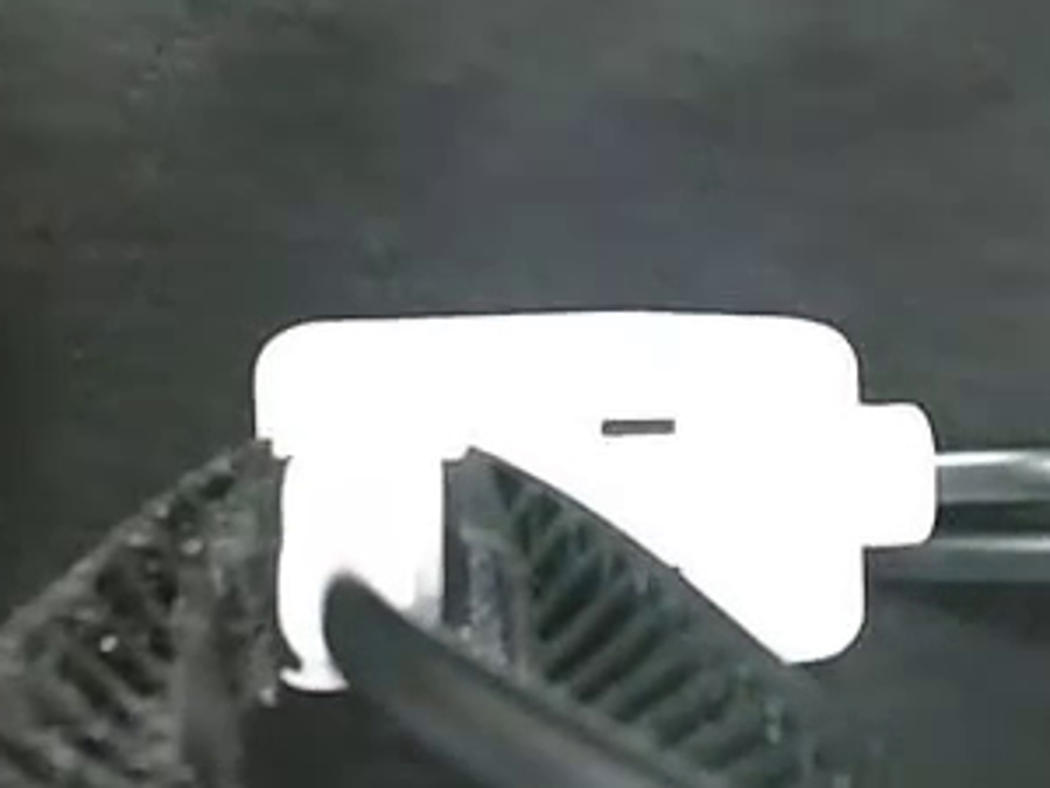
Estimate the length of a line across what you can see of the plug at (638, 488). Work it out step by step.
Physical size ≈ 5.4 cm
Endpoints: (282, 507), (935, 473)
Apparent size = √((935 - 282)² + (507 - 473)²) = 654 px
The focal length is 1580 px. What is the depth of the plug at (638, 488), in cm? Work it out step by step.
Depth = focal length × physical size / apparent size = 1580 × 5.4 / 654 = 13.0 cm
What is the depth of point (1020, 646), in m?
0.146
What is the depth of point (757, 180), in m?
0.145
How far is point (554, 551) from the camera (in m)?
0.117
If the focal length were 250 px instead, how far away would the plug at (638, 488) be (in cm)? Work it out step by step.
Depth = focal length × physical size / apparent size = 250 × 5.4 / 654 = 2.1 cm
